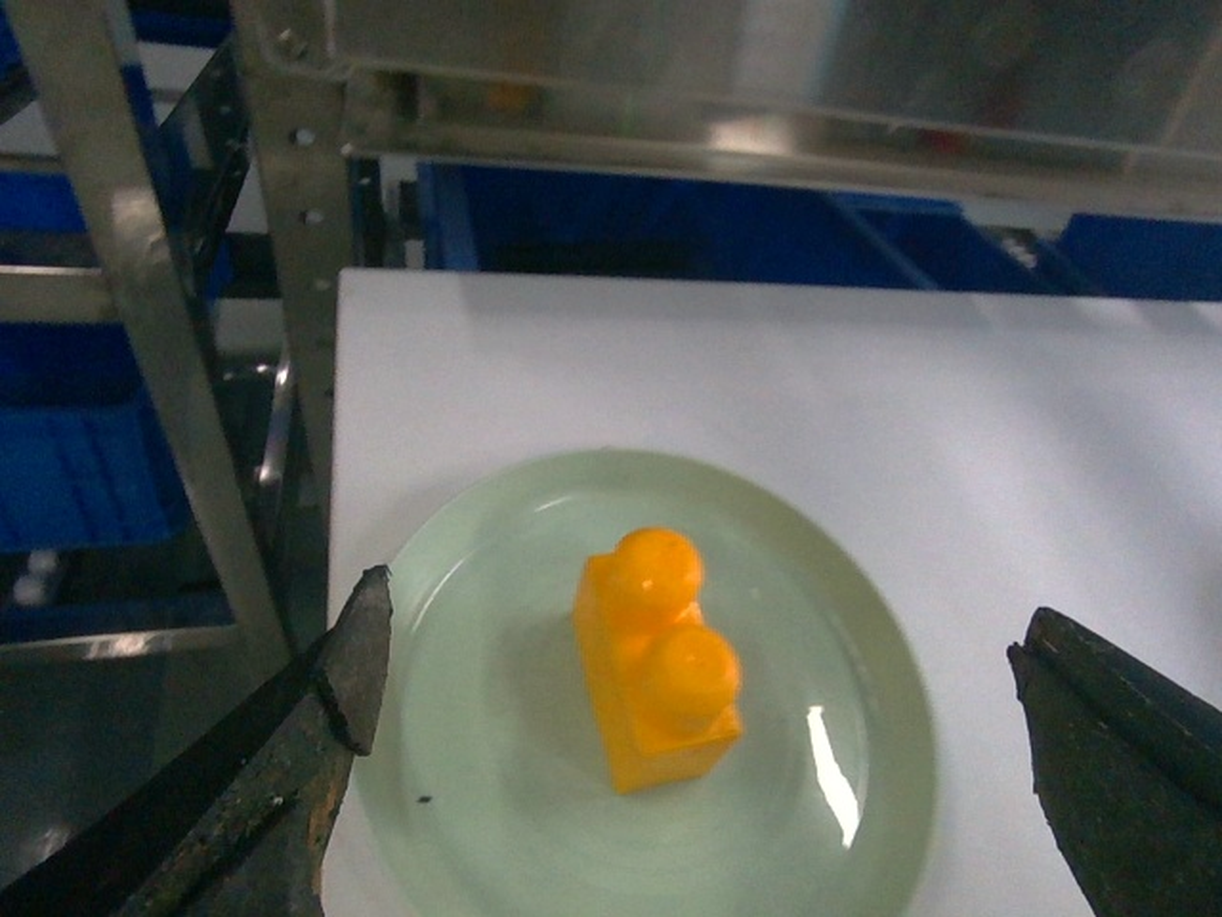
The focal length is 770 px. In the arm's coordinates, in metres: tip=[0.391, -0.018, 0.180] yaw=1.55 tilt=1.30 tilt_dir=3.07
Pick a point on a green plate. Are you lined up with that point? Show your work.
Green plate: at (480, 767)
Going straight down, the gripper lands: below the picture
Error right in the picture ~ -0.029 m
Error up in the picture ~ 0.042 m
Picture right, in the arm's axes = (cos(yaw), sin(yaw)) = (cos(1.55), sin(1.55)) = (0.021, 1.000)
Picture up, in the arm's axes = (-sin(yaw), cos(yaw)) = (-1.000, 0.021)
Move = error right * picture right + error up * picture up = -0.029 * (0.021, 1.000) + 0.042 * (-1.000, 0.021) = (-0.043, -0.028) m
New position = tip + move = (0.391, -0.018) + (-0.043, -0.028) = (0.348, -0.046) m
Distance to move = sqrt((-0.043)**2 + (-0.028)**2) = 0.051 m
Lined up (within 0.02 m)? 0.051 >= 0.02, so no
